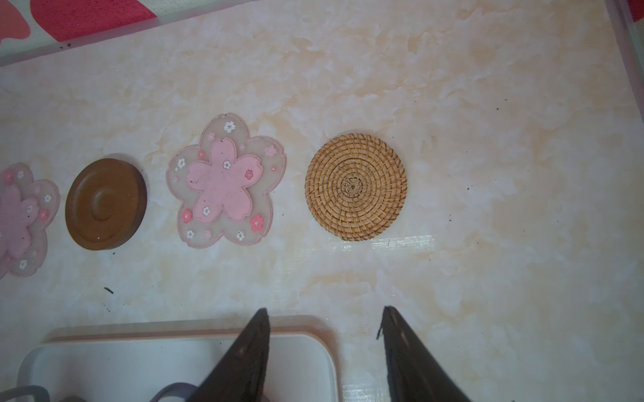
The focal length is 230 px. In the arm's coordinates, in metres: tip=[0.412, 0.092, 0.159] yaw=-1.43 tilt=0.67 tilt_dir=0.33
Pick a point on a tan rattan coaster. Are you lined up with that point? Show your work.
Tan rattan coaster: pixel (356, 179)
Spot straight below the gripper: (344, 274)
Error right in the picture: about 0.014 m
Error up in the picture: about 0.094 m
Picture right, in the arm's axes = (cos(yaw), sin(yaw)) = (cos(-1.43), sin(-1.43)) = (0.140, -0.990)
Picture up, in the arm's axes = (-sin(yaw), cos(yaw)) = (0.990, 0.140)
Move = error right * picture right + error up * picture up = 0.014 * (0.140, -0.990) + 0.094 * (0.990, 0.140) = (0.095, -0.001) m
Target = tip + move = (0.412, 0.092) + (0.095, -0.001) = (0.507, 0.091) m
Distance to move = sqrt(0.095^2 + (-0.001)^2) = 0.095 m
Lined up (within 0.02 m)? 0.095 >= 0.02, so no
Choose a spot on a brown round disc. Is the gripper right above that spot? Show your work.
Brown round disc: pixel (108, 194)
Spot straight below the gripper: (344, 274)
Error right in the picture: about -0.300 m
Error up in the picture: about 0.085 m
Picture right, in the arm's axes = (cos(yaw), sin(yaw)) = (cos(-1.43), sin(-1.43)) = (0.140, -0.990)
Picture up, in the arm's axes = (-sin(yaw), cos(yaw)) = (0.990, 0.140)
Move = error right * picture right + error up * picture up = -0.300 * (0.140, -0.990) + 0.085 * (0.990, 0.140) = (0.042, 0.309) m
Target = tip + move = (0.412, 0.092) + (0.042, 0.309) = (0.454, 0.401) m
Distance to move = sqrt(0.042^2 + 0.309^2) = 0.312 m
Lined up (within 0.02 m)? 0.312 >= 0.02, so no
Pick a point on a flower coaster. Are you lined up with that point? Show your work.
Flower coaster: pixel (222, 175)
Spot straight below the gripper: (344, 274)
Error right in the picture: about -0.147 m
Error up in the picture: about 0.105 m
Picture right, in the arm's axes = (cos(yaw), sin(yaw)) = (cos(-1.43), sin(-1.43)) = (0.140, -0.990)
Picture up, in the arm's axes = (-sin(yaw), cos(yaw)) = (0.990, 0.140)
Move = error right * picture right + error up * picture up = -0.147 * (0.140, -0.990) + 0.105 * (0.990, 0.140) = (0.083, 0.160) m
Target = tip + move = (0.412, 0.092) + (0.083, 0.160) = (0.495, 0.252) m
Distance to move = sqrt(0.083^2 + 0.160^2) = 0.180 m
Lined up (within 0.02 m)? 0.180 >= 0.02, so no
